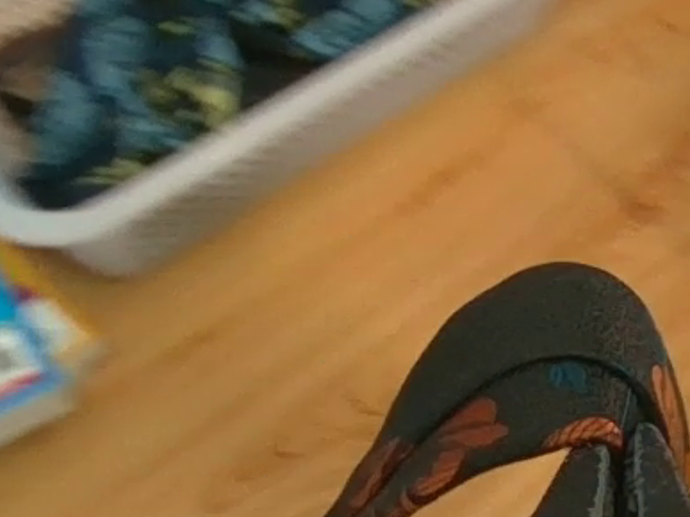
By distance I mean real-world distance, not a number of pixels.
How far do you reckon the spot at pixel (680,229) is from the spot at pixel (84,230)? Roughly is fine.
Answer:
29 centimeters.
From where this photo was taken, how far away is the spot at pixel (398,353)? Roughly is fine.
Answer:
56 centimeters.
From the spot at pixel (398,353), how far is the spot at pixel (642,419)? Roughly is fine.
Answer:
42 centimeters.
